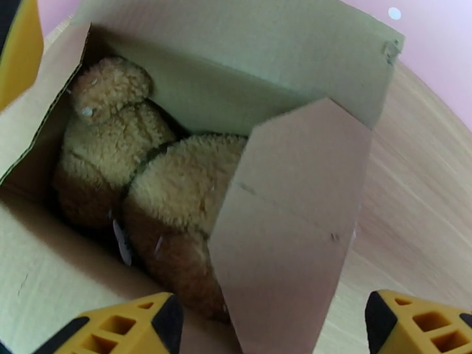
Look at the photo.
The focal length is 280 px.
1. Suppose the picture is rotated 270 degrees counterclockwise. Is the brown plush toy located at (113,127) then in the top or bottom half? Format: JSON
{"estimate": "top"}
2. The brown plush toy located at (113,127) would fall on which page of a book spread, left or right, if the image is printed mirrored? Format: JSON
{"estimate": "right"}
